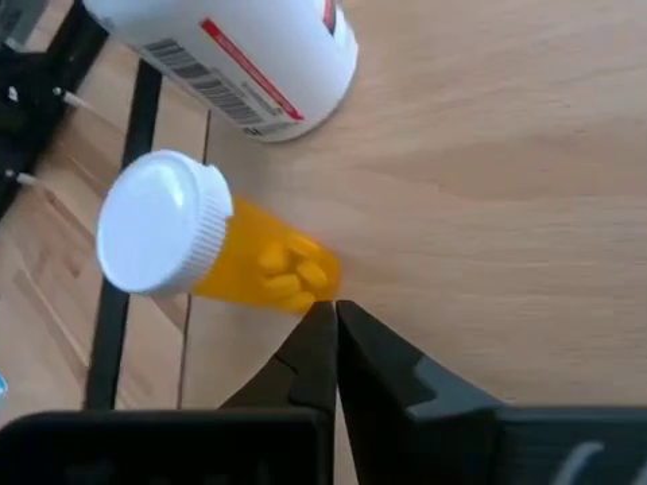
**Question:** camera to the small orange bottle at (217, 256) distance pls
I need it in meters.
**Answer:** 0.087

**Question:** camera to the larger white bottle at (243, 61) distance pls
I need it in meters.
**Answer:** 0.108

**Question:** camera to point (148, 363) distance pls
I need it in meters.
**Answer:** 0.345

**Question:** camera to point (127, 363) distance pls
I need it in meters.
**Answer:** 0.356

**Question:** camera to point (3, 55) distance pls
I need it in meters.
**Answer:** 0.460

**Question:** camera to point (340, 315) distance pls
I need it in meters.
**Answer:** 0.095

